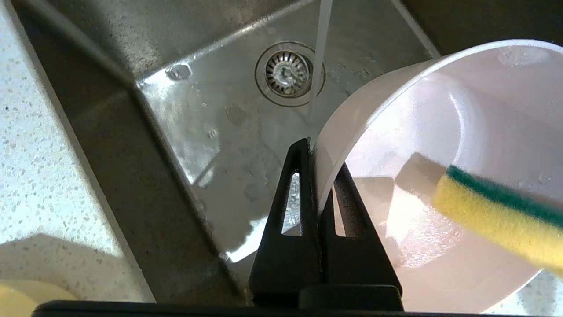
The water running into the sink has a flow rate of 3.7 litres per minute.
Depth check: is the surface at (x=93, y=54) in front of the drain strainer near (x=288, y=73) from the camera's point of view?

yes

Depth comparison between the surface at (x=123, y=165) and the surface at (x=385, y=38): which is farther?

surface at (x=385, y=38)

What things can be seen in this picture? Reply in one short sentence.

A black gripper holds a pale pink bowl over a metal sink with a drain and running water, with a yellow and green sponge by the bowl and a speckled countertop beside the sink.

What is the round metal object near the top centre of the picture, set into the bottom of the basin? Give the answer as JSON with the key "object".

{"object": "sink drain"}

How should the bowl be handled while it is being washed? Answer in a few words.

Grip the rim firmly; it may be slippery.

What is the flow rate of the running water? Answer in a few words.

3.7 litres per minute

